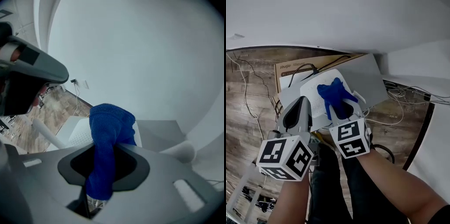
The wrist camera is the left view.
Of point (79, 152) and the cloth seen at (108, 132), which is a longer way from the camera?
the cloth seen at (108, 132)
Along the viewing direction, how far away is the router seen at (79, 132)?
around 16.3 cm
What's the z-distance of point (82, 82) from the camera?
around 61.8 cm
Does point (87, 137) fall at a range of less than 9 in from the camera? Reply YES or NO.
YES
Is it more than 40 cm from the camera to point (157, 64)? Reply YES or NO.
NO
